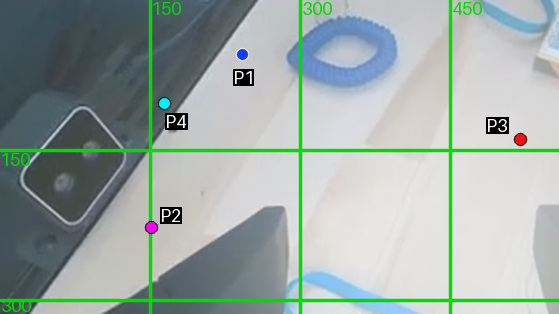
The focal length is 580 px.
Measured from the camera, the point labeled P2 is 282 mm away.
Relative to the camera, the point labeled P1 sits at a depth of 330 mm.
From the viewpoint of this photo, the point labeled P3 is 263 mm away.
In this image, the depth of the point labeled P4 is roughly 319 mm.
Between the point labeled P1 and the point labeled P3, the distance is 159 mm.
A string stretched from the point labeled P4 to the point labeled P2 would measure 72 mm.
